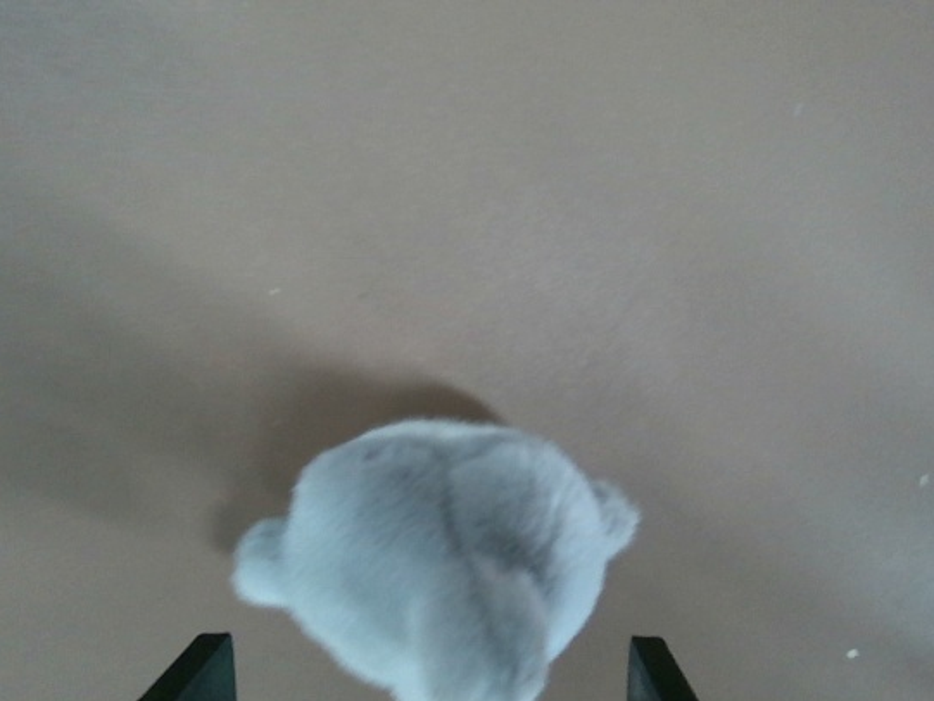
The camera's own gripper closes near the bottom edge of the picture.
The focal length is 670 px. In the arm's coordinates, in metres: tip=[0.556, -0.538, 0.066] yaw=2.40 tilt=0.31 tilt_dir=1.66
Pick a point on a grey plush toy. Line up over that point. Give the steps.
Grey plush toy: at (442, 572)
Going straight down, the gripper lands at: (431, 674)
Error right in the image ~ 0.003 m
Error up in the image ~ 0.030 m
Image right, in the arm's axes = (cos(yaw), sin(yaw)) = (cos(2.40), sin(2.40)) = (-0.737, 0.675)
Image up, in the arm's axes = (-sin(yaw), cos(yaw)) = (-0.675, -0.737)
Move = error right * image right + error up * image up = 0.003 * (-0.737, 0.675) + 0.030 * (-0.675, -0.737) = (-0.022, -0.020) m
New position = tip + move = (0.556, -0.538) + (-0.022, -0.020) = (0.534, -0.558) m
Distance to move = sqrt((-0.022)**2 + (-0.020)**2) = 0.030 m
Lined up already (within 0.02 m)? 0.030 >= 0.02, so no
